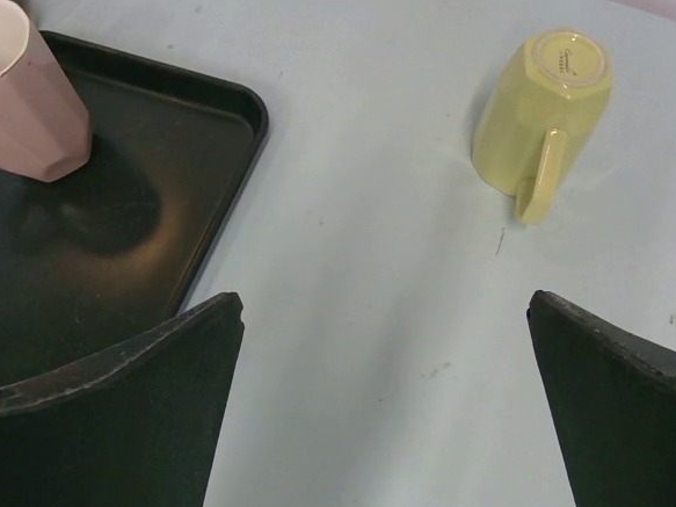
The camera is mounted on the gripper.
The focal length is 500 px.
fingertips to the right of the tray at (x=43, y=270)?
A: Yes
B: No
A
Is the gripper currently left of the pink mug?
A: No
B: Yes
A
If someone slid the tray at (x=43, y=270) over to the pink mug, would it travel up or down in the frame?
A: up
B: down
A
